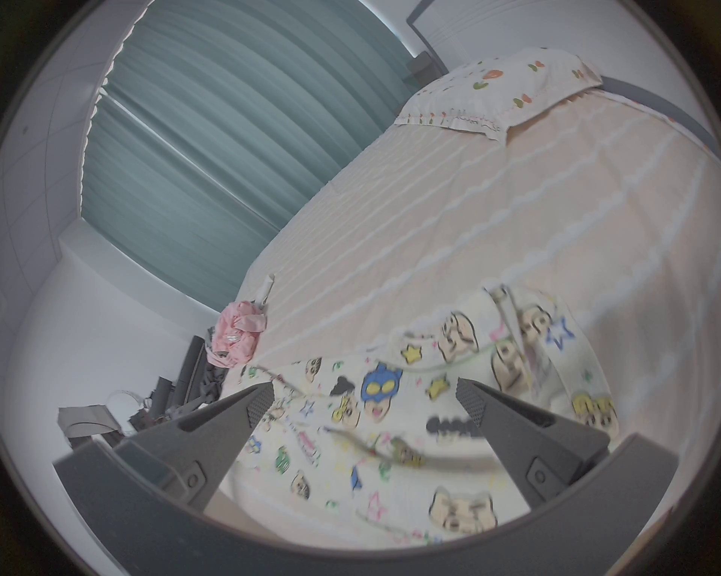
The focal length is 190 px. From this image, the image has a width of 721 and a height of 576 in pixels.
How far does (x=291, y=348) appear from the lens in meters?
0.380

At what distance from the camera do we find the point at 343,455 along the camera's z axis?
0.523 feet

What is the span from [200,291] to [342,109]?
2.475 metres

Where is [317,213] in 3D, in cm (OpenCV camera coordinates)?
(-18.9, -33.6, 82.7)

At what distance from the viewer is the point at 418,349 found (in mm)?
186

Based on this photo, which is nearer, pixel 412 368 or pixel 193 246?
pixel 412 368

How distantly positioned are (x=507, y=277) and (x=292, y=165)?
153.6cm

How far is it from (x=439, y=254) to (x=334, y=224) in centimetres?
41.6

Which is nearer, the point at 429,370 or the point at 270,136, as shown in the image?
the point at 429,370

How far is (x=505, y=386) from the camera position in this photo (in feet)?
0.309

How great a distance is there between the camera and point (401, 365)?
182mm

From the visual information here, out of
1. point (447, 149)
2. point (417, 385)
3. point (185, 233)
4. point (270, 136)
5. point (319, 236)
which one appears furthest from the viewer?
point (185, 233)

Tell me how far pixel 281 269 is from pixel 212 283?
185.8 centimetres

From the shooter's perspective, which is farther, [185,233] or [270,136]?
[185,233]

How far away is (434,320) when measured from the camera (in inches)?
7.96

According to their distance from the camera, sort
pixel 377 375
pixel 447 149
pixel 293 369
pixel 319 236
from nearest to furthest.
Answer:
1. pixel 377 375
2. pixel 293 369
3. pixel 447 149
4. pixel 319 236

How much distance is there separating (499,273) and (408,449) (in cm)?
19.4

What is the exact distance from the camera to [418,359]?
0.175 meters

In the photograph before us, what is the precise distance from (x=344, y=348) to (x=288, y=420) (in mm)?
141

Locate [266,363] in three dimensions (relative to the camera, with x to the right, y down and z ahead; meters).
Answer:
(-0.228, 0.183, 0.427)

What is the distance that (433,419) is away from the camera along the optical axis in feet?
0.401

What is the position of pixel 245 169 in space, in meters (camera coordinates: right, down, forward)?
(-0.866, -0.903, 1.198)

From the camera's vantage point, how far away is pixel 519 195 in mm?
189
